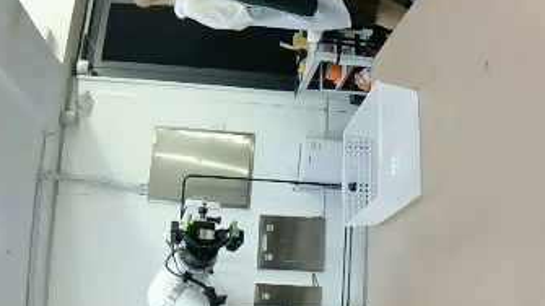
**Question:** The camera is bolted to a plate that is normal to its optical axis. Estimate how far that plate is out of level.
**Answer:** Approximately 85 degrees.

